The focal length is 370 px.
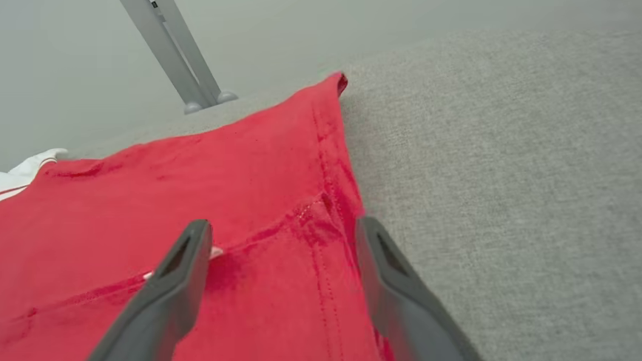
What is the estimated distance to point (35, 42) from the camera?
57.5cm

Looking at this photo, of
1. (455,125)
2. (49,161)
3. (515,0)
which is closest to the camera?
(455,125)

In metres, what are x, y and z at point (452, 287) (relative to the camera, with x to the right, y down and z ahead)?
(0.051, 0.043, 0.150)

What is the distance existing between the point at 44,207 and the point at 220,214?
18.1 cm

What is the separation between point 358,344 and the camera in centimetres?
13.2

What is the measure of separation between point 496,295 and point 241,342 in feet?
0.332

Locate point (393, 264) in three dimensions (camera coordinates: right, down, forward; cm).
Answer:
(1.7, 2.1, 9.1)

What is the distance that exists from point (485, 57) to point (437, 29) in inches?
14.22

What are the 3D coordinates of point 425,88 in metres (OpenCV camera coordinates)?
(0.069, -0.061, 0.259)

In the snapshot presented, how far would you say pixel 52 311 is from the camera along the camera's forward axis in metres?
0.181

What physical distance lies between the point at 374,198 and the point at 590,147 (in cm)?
10.0

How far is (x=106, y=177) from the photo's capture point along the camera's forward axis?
282 millimetres

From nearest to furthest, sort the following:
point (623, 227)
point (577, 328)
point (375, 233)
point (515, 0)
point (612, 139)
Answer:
point (375, 233), point (577, 328), point (623, 227), point (612, 139), point (515, 0)

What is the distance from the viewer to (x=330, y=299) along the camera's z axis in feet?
0.487

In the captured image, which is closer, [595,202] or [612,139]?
[595,202]

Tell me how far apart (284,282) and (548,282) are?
0.334 feet

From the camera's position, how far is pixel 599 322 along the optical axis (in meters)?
0.130

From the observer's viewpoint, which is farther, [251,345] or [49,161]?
[49,161]

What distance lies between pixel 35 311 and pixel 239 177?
0.144 meters

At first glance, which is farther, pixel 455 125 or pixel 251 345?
pixel 455 125

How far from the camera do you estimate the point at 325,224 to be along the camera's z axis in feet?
0.578

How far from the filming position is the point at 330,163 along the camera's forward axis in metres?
0.203

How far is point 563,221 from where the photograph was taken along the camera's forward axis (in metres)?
0.160
